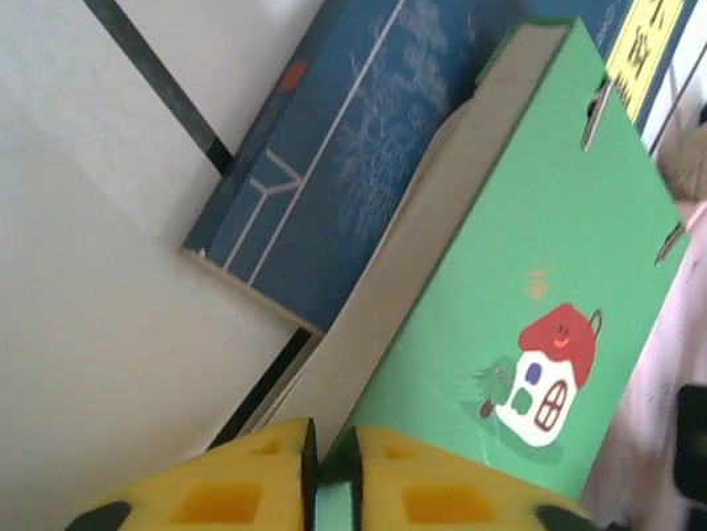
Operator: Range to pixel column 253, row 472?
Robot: I'd estimate 2.8 in.
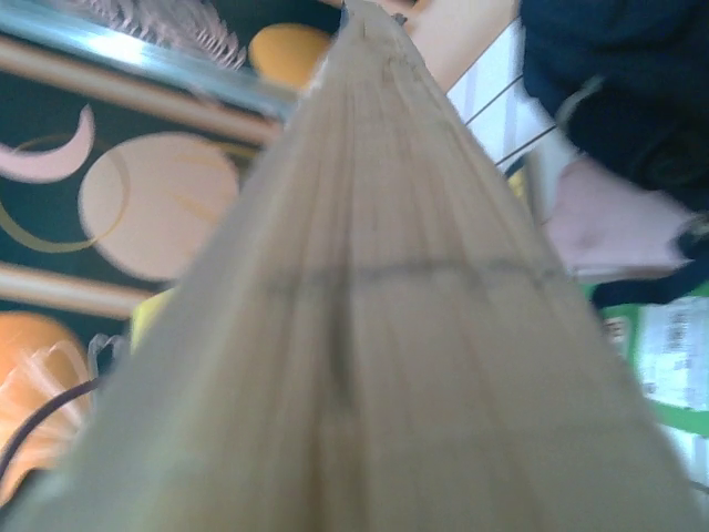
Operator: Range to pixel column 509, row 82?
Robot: I'd estimate 21.1 in.
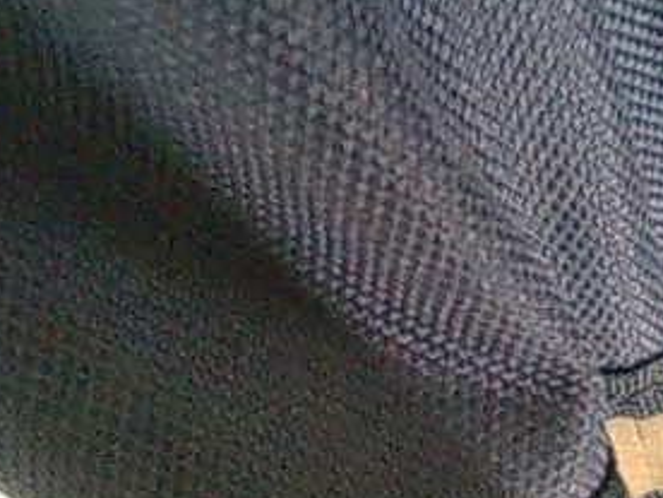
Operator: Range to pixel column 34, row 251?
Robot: I'd estimate 2.2 in.
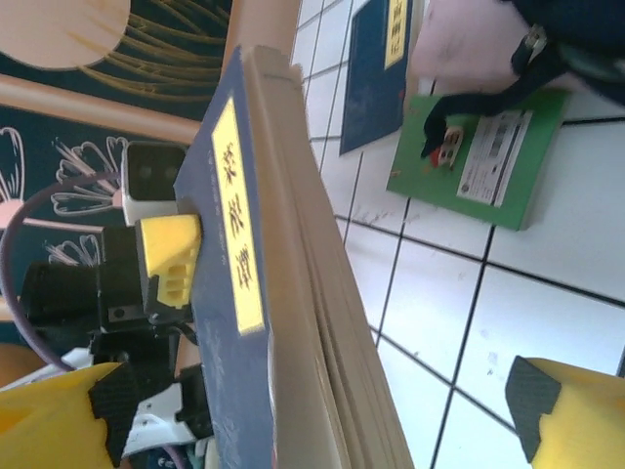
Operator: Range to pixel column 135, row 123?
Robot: I'd estimate 26.2 in.
